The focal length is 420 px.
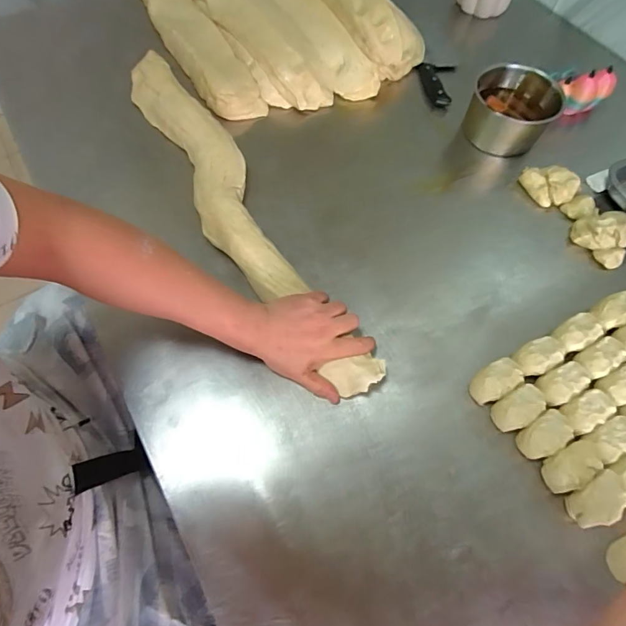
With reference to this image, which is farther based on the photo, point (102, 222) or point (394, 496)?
point (394, 496)

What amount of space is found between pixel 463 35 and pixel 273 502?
1.279 metres

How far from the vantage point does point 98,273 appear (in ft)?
1.379

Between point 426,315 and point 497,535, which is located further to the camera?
point 426,315

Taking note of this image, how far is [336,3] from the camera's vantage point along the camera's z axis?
2.921ft

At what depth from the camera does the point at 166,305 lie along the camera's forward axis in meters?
0.472

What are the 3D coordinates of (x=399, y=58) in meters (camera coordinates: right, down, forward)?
(0.183, -0.539, 0.854)

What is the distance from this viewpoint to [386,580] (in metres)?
0.483

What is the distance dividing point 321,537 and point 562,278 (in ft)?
1.775

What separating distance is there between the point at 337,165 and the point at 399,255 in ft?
0.781

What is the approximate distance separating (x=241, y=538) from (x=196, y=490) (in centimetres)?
7.5

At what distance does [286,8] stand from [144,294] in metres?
0.849

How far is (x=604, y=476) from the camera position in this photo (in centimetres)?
51.7

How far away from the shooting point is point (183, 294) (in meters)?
0.474

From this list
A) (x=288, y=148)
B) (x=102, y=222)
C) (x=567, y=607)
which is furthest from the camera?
(x=288, y=148)

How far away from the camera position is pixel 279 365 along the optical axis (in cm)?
54.5

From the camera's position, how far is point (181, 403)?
0.553 m

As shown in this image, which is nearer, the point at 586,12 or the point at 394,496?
the point at 394,496

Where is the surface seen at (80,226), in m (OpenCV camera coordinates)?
(-0.226, -0.085, 0.396)

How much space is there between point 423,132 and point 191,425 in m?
0.724

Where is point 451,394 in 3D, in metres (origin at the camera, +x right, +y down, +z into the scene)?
(0.188, 0.110, 0.583)

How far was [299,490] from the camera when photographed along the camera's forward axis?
51.9 cm

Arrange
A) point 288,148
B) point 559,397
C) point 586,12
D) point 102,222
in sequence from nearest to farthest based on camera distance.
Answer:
point 102,222, point 559,397, point 288,148, point 586,12
